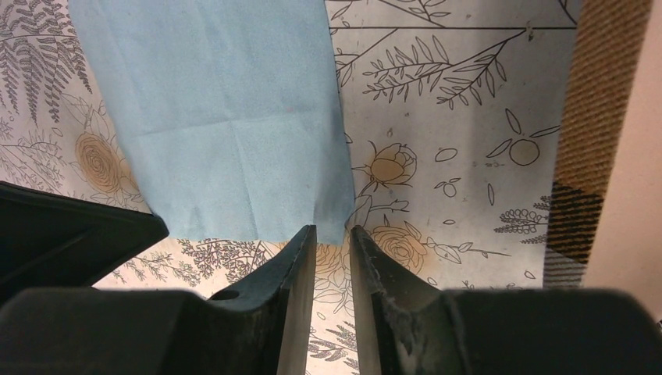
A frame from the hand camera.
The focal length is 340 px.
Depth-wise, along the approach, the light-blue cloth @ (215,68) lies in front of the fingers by 5.6 centimeters.
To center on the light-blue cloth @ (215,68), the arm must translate left.
